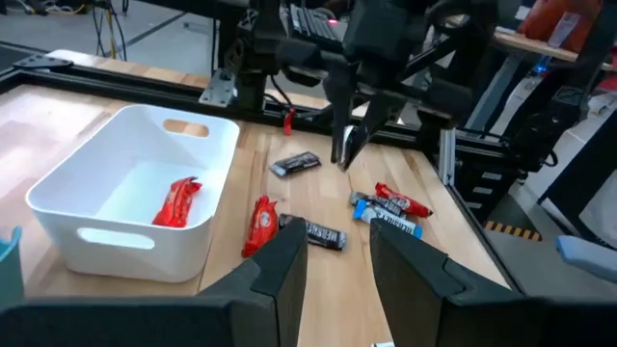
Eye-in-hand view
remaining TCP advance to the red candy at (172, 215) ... 196 millimeters
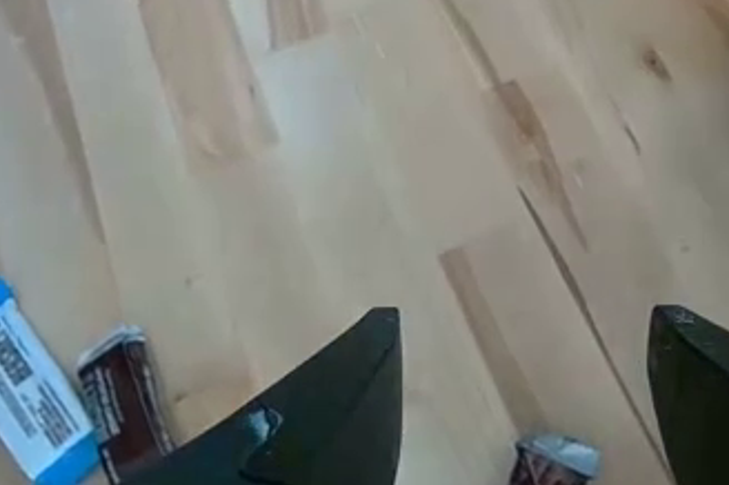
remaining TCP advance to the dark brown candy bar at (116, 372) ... 147 millimeters
